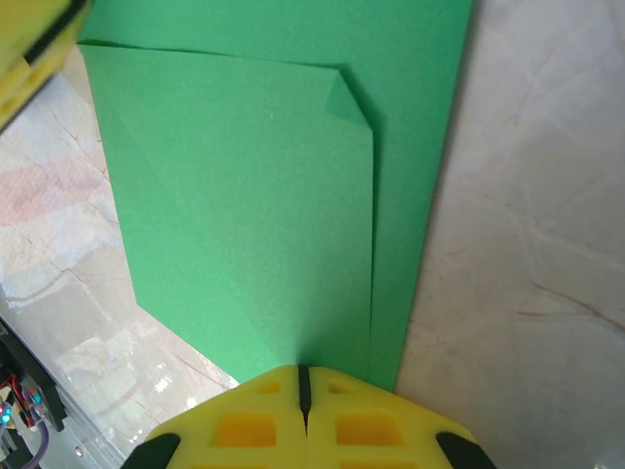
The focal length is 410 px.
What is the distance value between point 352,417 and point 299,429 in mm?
11

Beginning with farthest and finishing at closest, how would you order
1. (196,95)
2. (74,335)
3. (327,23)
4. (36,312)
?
(36,312) > (74,335) > (196,95) > (327,23)

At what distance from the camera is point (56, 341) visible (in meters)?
0.256

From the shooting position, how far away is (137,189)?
108 mm

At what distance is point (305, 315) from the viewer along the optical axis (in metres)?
0.084

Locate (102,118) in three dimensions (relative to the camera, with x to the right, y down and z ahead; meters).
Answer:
(-0.055, -0.030, 0.104)

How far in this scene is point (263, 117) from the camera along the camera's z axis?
0.226ft

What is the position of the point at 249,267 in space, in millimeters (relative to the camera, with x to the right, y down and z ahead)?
(-14, 7, 90)

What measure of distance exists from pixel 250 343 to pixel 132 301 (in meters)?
0.064

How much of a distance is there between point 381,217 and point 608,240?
0.028 metres

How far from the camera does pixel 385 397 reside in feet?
0.242

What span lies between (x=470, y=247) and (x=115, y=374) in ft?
0.644

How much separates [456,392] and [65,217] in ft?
0.493

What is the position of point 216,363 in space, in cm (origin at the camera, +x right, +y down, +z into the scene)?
(-2.9, 3.9, 12.1)

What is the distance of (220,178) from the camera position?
3.28 inches

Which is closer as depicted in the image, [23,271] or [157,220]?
[157,220]

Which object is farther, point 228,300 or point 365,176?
point 228,300

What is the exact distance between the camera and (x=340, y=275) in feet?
0.240

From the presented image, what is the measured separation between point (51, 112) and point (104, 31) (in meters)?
0.052

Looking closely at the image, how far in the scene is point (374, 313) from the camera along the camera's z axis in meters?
0.072

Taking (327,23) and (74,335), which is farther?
(74,335)

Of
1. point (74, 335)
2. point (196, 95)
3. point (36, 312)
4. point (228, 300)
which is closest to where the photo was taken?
point (196, 95)

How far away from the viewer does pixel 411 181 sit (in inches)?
2.26
